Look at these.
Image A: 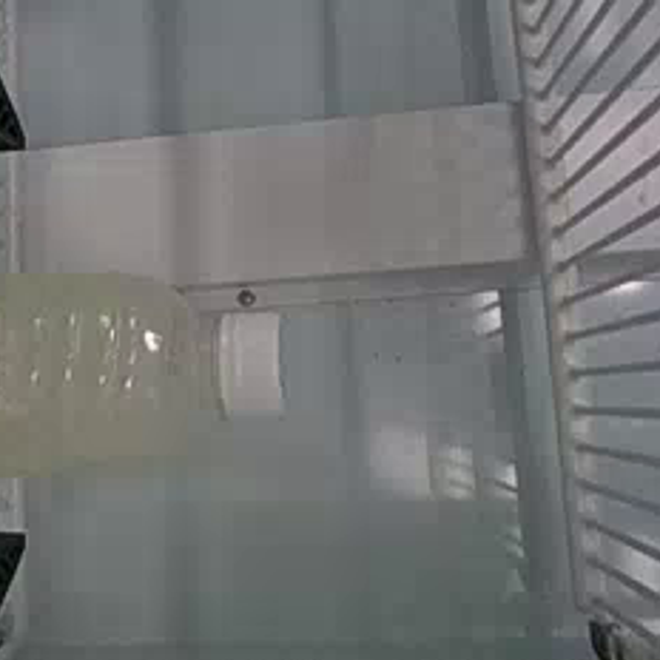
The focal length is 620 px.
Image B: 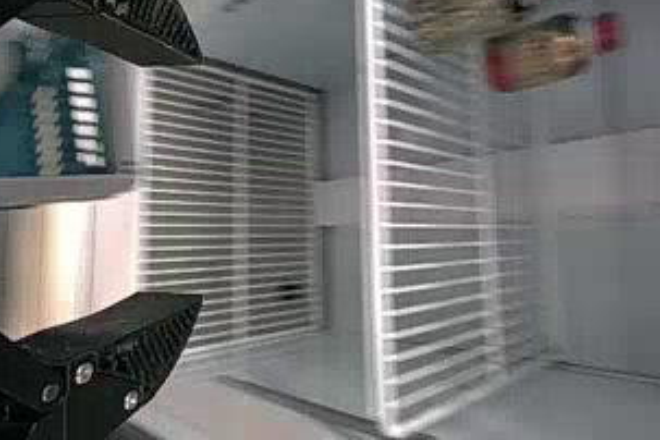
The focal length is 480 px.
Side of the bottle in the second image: right.
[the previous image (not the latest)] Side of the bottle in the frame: left.
